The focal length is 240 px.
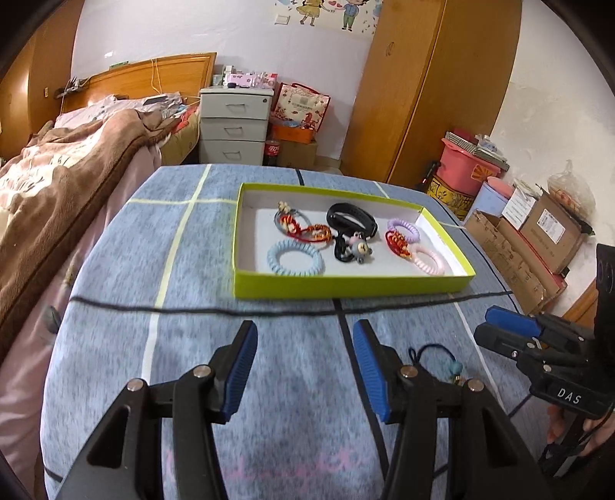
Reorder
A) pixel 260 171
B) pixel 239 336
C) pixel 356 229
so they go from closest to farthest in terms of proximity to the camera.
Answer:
pixel 239 336 < pixel 356 229 < pixel 260 171

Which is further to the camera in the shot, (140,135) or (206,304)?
(140,135)

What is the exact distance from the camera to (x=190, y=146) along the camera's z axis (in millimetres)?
1022

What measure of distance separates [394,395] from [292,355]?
10.9 centimetres

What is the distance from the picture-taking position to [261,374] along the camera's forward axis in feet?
0.49

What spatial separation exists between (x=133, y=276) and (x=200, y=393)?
173 millimetres

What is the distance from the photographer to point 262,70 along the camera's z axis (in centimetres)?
121.2

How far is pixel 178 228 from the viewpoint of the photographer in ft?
0.77

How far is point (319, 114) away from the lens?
136.7 centimetres

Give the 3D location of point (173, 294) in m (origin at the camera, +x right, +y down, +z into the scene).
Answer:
(-0.111, 0.025, 0.179)

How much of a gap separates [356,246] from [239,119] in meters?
1.20

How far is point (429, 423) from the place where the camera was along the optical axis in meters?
0.05

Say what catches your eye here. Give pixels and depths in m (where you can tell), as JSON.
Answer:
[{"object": "green tray", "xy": [346, 286], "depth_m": 0.198}, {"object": "dark hair tie", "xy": [434, 360]}, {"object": "blue coil", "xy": [295, 256], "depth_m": 0.240}, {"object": "blue checked worktop", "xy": [185, 346], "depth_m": 0.150}]

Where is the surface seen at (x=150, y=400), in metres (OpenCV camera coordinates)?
(-0.054, 0.048, 0.060)

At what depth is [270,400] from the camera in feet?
0.45

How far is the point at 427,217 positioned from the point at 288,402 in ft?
1.06

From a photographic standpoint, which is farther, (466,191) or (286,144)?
(286,144)

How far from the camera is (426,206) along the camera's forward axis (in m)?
0.42
